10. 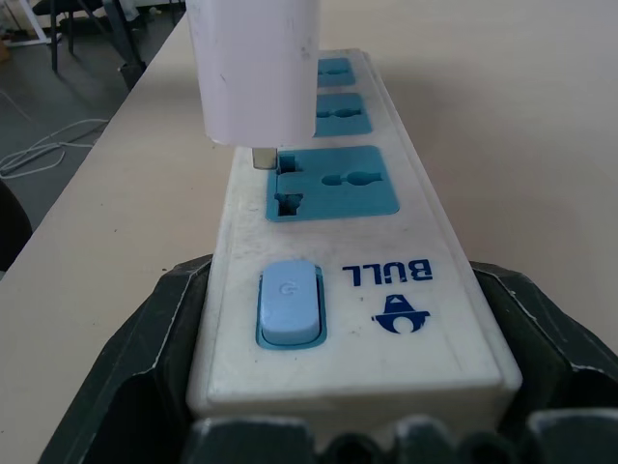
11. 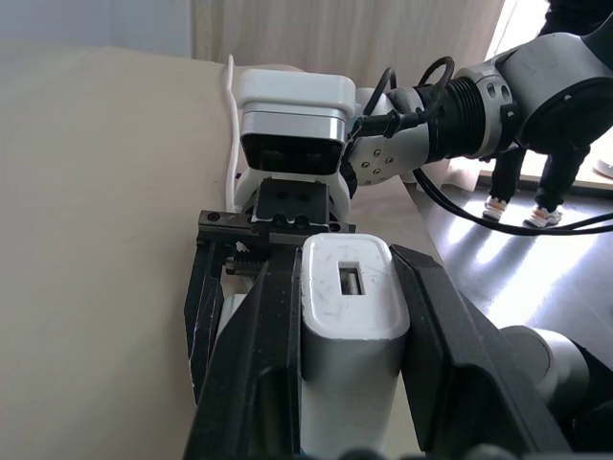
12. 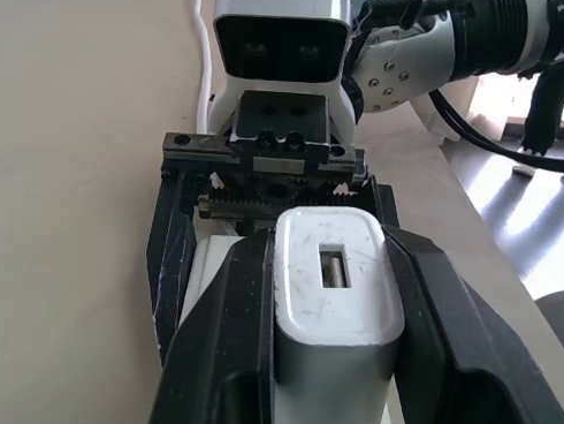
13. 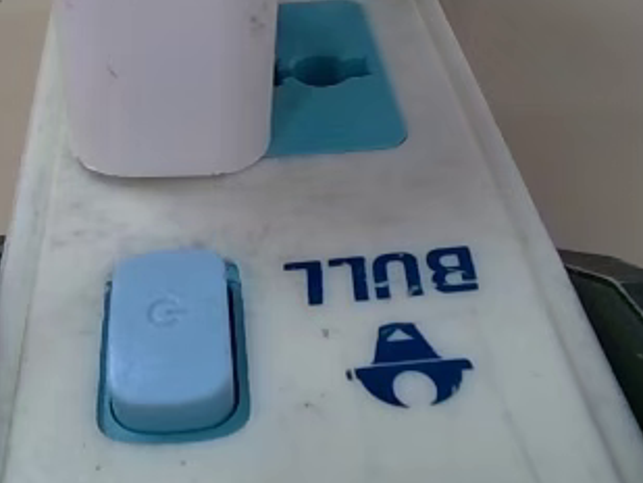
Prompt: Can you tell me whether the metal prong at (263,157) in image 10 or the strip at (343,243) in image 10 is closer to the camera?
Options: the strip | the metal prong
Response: the strip

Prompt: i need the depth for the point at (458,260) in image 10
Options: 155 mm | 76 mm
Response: 76 mm

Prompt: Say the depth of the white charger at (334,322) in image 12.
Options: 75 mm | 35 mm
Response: 75 mm

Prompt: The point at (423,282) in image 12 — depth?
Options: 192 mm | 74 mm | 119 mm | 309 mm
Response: 74 mm

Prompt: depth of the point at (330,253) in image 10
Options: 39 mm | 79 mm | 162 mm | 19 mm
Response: 79 mm

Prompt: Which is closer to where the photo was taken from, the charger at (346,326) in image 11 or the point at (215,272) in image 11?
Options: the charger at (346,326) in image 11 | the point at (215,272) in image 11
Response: the charger at (346,326) in image 11

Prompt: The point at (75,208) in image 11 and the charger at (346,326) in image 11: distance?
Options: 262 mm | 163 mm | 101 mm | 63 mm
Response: 262 mm

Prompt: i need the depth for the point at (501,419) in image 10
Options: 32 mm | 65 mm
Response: 65 mm

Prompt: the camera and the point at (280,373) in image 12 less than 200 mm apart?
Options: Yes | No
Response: Yes

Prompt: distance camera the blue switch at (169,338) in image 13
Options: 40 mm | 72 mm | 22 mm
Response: 72 mm

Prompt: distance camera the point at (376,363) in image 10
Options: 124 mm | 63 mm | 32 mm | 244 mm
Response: 63 mm

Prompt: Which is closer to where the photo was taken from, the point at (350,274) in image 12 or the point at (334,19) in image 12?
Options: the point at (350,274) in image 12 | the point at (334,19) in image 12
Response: the point at (350,274) in image 12

